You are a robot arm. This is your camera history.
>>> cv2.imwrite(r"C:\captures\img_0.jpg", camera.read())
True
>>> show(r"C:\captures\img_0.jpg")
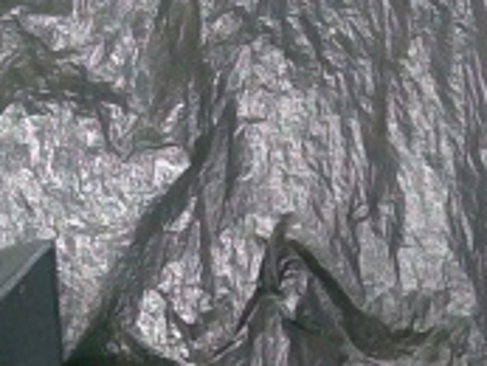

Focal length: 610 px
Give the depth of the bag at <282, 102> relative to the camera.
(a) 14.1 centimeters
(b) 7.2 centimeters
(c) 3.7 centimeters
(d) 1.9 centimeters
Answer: (a) 14.1 centimeters
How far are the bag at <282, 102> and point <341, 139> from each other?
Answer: 1.6 centimeters
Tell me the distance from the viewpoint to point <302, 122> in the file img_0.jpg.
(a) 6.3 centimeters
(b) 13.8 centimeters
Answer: (b) 13.8 centimeters
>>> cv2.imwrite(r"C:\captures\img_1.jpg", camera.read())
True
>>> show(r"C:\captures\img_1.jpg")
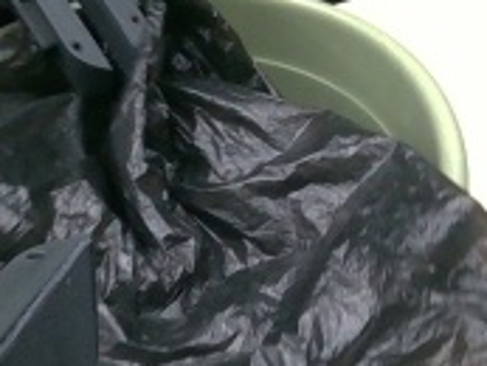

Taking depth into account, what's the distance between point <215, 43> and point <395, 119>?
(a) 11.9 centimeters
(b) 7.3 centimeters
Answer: (b) 7.3 centimeters
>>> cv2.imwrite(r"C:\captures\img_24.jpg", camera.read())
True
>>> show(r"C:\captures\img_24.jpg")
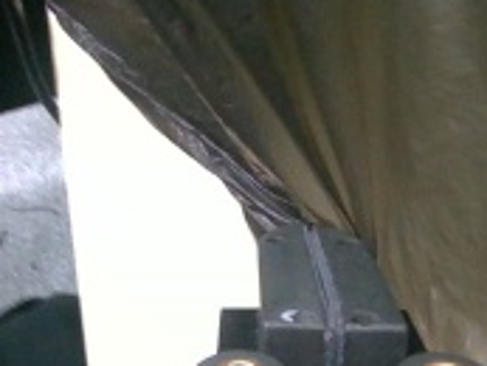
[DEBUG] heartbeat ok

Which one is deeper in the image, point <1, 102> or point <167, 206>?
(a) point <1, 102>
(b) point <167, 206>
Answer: (a) point <1, 102>
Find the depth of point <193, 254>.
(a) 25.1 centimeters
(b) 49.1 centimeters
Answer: (a) 25.1 centimeters
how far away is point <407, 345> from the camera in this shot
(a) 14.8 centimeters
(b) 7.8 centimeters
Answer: (b) 7.8 centimeters
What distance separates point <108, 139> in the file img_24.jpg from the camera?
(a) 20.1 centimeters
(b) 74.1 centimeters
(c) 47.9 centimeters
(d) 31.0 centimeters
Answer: (d) 31.0 centimeters
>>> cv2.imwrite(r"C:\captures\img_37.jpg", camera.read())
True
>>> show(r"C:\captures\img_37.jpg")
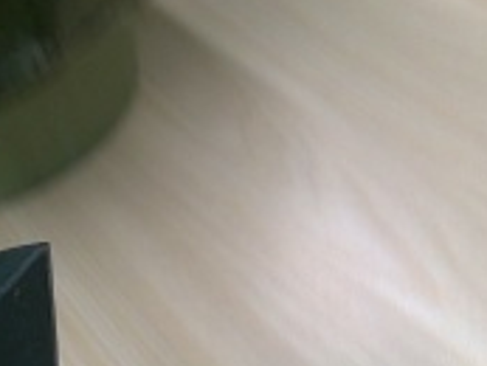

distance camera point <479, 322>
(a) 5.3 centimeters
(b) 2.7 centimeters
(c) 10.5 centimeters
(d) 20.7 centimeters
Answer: (d) 20.7 centimeters
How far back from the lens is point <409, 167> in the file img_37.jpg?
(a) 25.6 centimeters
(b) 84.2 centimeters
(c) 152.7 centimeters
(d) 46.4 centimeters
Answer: (a) 25.6 centimeters
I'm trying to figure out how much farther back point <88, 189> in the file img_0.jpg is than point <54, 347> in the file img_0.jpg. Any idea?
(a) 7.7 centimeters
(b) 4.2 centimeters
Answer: (b) 4.2 centimeters
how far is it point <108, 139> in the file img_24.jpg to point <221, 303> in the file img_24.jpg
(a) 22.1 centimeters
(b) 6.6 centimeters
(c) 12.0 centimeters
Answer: (c) 12.0 centimeters
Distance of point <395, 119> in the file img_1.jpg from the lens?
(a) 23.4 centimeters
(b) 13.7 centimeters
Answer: (a) 23.4 centimeters
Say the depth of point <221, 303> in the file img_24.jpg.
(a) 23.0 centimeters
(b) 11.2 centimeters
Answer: (a) 23.0 centimeters
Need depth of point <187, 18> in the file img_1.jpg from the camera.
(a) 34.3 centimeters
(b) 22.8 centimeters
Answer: (b) 22.8 centimeters
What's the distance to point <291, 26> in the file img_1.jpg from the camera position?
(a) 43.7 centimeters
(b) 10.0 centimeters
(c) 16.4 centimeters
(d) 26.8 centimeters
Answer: (d) 26.8 centimeters
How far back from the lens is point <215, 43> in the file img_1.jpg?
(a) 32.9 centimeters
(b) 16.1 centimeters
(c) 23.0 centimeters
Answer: (c) 23.0 centimeters
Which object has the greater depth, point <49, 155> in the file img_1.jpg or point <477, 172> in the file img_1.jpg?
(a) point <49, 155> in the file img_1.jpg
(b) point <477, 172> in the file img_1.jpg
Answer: (b) point <477, 172> in the file img_1.jpg
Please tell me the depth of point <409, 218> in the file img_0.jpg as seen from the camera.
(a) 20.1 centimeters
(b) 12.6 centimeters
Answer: (b) 12.6 centimeters
